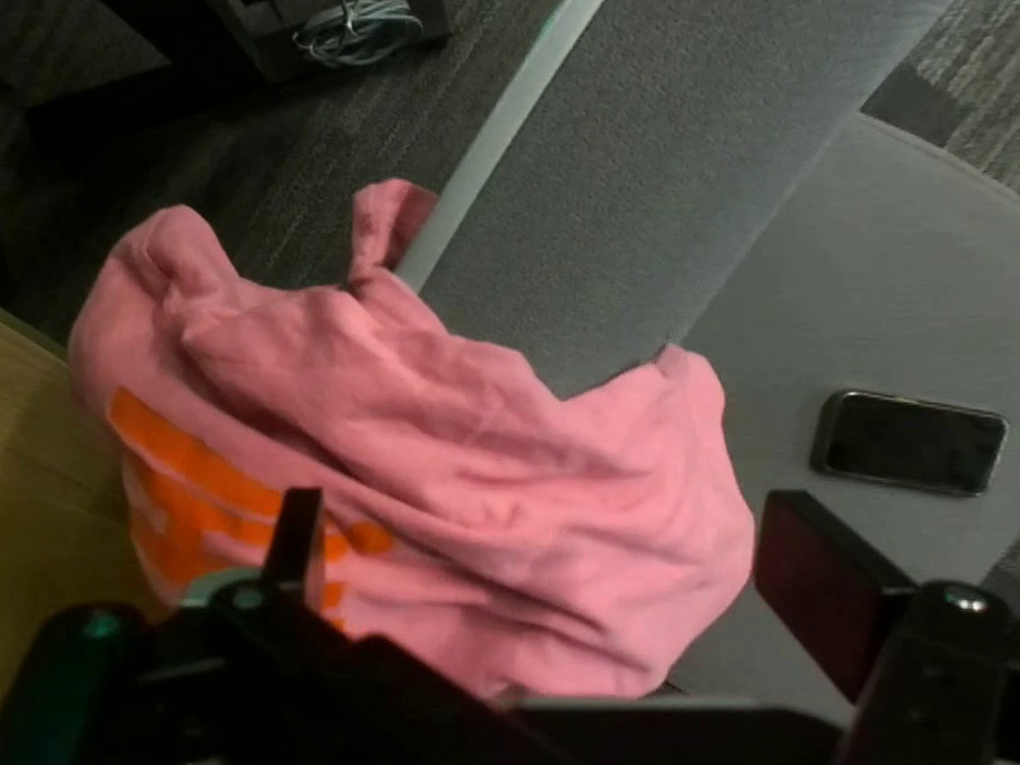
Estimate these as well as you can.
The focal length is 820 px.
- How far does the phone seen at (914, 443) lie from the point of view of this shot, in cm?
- ~71.6 centimetres.
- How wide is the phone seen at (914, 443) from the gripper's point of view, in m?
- ~0.077 metres.
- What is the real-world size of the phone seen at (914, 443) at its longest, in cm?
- ~15.8 centimetres.
